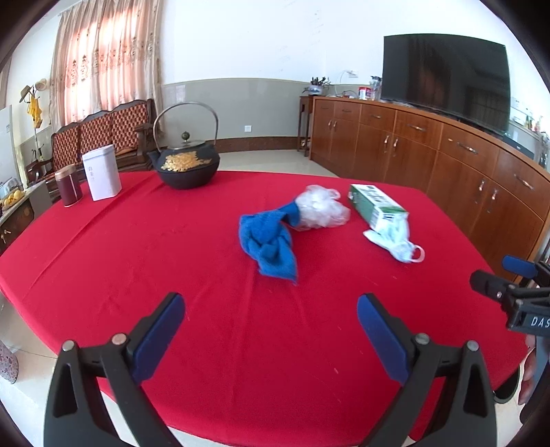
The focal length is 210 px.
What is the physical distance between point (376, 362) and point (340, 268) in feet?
0.41

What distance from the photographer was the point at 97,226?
0.998 feet

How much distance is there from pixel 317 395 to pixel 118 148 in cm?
264.9

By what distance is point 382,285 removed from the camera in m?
0.22

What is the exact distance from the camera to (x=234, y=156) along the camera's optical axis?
2.35m

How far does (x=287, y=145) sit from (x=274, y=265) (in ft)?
8.97

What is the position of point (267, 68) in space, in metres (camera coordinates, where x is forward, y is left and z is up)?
(1.971, 0.018, 2.019)

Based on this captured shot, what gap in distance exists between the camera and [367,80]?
154.6cm

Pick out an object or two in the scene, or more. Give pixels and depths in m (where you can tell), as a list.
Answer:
- white tin (101, 177): 0.373 m
- red-clothed table (144, 261): 0.242 m
- dark red canister (68, 185)
- black kettle (186, 164): 0.380 m
- carton (376, 206): 0.287 m
- blue cloth (269, 241): 0.231 m

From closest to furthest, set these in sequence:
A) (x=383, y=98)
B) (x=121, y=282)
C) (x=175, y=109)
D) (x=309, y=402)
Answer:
(x=309, y=402) → (x=121, y=282) → (x=383, y=98) → (x=175, y=109)

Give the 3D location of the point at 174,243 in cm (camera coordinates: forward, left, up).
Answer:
(27.6, 13.3, -1.2)

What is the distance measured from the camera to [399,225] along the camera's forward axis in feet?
0.84

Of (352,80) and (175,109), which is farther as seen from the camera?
(175,109)

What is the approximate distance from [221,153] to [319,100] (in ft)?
4.40

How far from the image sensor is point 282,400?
122 mm

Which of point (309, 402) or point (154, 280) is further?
point (154, 280)

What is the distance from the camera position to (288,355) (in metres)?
0.16

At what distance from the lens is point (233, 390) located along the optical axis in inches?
5.04
